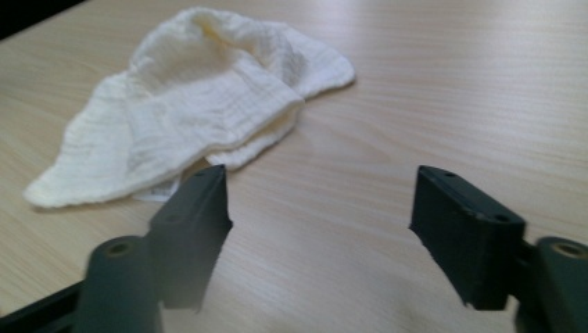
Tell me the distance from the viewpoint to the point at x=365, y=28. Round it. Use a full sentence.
Measured from the camera, the point at x=365, y=28 is 11 inches away.
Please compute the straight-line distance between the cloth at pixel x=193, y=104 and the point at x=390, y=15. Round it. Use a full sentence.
The actual distance between the cloth at pixel x=193, y=104 and the point at x=390, y=15 is close to 8 inches.
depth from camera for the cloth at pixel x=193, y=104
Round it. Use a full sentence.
The cloth at pixel x=193, y=104 has a depth from the camera of 9 inches.
